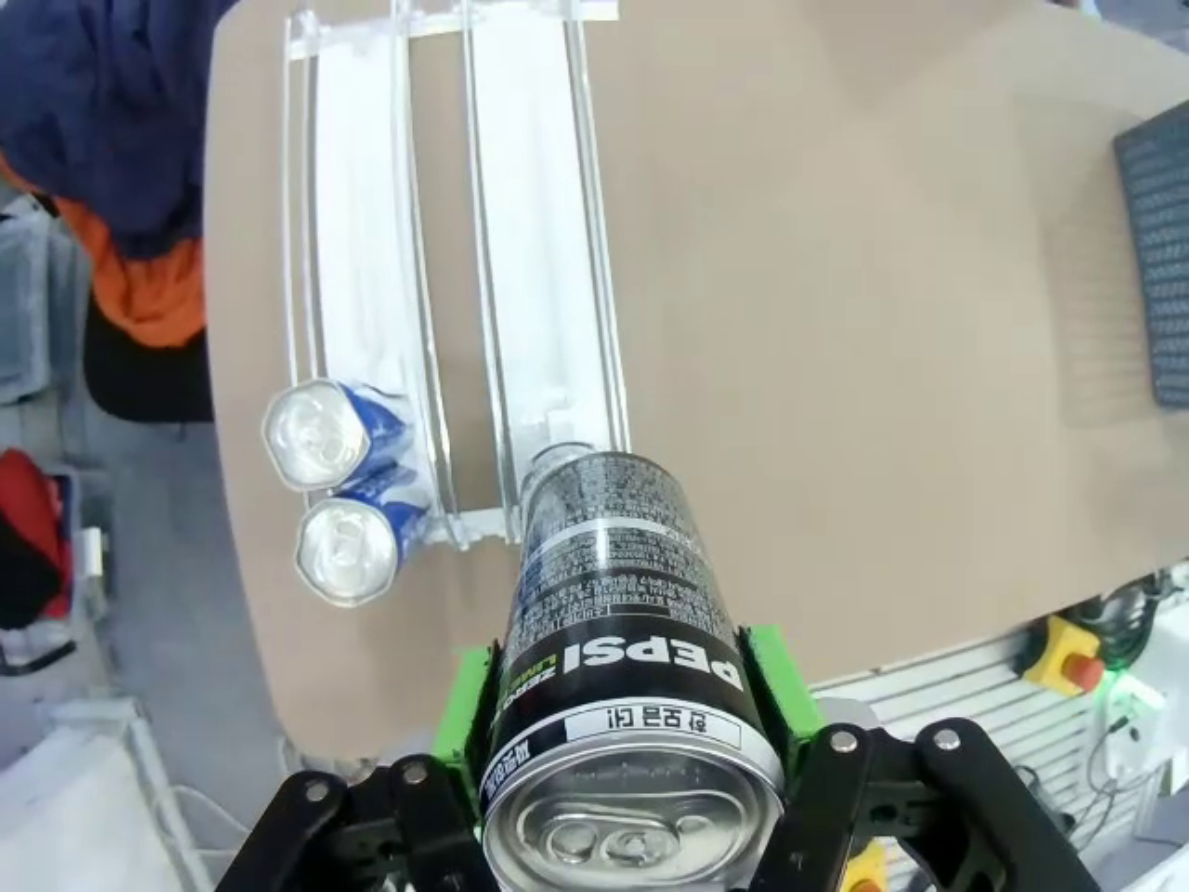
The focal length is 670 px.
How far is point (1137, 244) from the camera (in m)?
0.481
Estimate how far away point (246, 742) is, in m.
1.324
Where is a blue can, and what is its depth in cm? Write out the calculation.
Location: (320, 433)
Opposite edges: (338, 383), (338, 487)
Apparent size = 487 - 383 = 104 px
Real size ~ 4.8 cm
Depth = focal length * real size / apparent size = 670 * 4.8 / 104 = 30.9 cm
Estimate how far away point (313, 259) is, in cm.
40.9
